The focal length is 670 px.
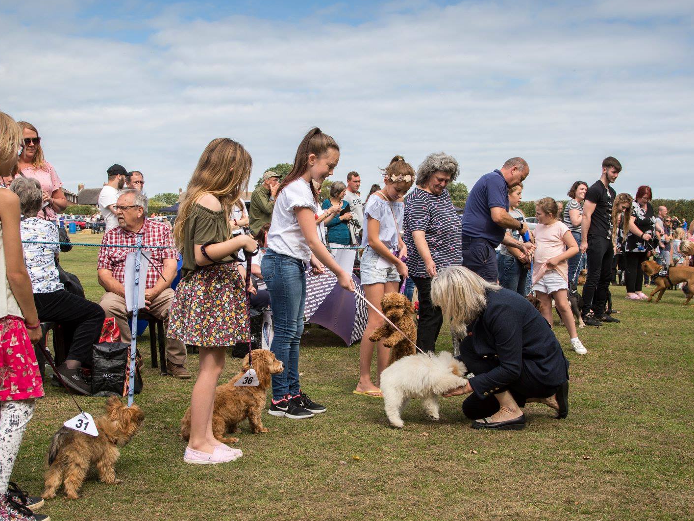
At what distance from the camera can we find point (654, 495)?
11.7 feet

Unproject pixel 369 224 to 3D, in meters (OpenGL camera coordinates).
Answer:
(0.19, 0.30, -5.68)

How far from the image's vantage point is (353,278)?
24.7ft

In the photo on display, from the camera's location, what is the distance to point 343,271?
187 inches

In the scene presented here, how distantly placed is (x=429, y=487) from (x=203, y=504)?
1217mm

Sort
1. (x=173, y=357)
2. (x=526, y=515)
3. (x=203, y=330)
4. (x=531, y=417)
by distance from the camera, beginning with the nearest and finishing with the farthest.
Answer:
(x=526, y=515) → (x=203, y=330) → (x=531, y=417) → (x=173, y=357)

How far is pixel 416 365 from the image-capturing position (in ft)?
15.6

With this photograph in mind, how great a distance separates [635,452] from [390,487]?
5.61 feet

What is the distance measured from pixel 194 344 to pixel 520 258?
536cm

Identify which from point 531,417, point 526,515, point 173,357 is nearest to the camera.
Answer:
point 526,515

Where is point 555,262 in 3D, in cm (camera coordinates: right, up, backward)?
(241, -3, -768)

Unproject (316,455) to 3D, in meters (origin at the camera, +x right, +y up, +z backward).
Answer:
(-0.19, -1.24, -4.26)

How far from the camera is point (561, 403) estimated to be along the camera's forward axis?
4.99 metres

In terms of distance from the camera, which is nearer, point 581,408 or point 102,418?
point 102,418

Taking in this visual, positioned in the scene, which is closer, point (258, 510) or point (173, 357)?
point (258, 510)

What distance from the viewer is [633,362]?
7242mm

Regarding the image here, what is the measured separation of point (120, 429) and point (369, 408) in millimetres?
2195

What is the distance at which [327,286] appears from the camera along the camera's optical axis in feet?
25.4

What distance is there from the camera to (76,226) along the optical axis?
155 feet

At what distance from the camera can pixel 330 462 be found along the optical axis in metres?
4.12

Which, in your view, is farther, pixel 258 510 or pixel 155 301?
pixel 155 301

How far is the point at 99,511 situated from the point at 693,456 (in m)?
3.50

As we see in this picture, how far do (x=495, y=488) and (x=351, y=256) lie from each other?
14.4 feet
